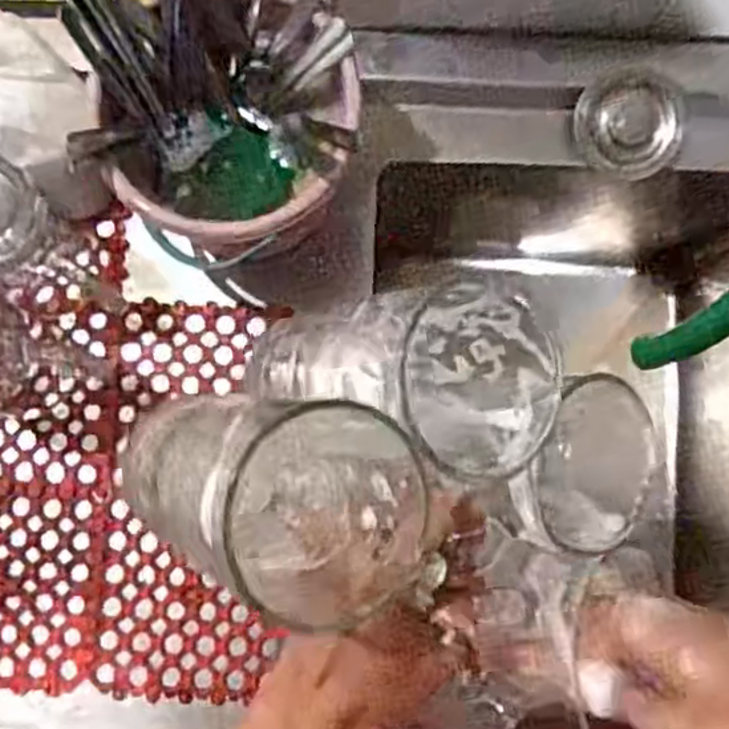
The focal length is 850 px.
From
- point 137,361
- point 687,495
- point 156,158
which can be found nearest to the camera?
point 156,158

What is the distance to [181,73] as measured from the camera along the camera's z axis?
22.61 inches

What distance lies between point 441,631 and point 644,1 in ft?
1.63

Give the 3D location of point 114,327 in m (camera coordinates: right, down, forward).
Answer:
(-0.196, -0.029, 0.669)

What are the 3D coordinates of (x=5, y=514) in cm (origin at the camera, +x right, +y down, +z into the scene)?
(-27.6, 11.6, 64.9)

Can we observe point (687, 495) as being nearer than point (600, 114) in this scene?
No

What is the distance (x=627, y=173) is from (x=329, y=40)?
276 millimetres

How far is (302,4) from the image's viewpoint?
22.19 inches

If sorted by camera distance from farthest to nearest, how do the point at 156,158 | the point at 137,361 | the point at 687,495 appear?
the point at 687,495, the point at 137,361, the point at 156,158

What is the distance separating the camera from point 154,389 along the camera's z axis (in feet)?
2.19

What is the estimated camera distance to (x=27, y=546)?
2.111ft

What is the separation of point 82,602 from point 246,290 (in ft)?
0.89

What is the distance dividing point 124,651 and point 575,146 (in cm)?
52.9

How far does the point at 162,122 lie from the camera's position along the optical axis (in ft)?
1.91

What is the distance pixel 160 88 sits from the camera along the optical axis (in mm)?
573

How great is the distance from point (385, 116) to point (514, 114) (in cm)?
10.3

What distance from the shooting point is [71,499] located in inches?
25.69

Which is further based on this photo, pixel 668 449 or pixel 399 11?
pixel 668 449

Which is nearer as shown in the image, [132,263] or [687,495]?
[132,263]

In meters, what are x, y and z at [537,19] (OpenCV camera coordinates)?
(0.135, -0.270, 0.679)

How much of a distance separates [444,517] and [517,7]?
1.556 ft

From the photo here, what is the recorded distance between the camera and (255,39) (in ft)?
1.87

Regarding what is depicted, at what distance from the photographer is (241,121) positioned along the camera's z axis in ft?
1.94
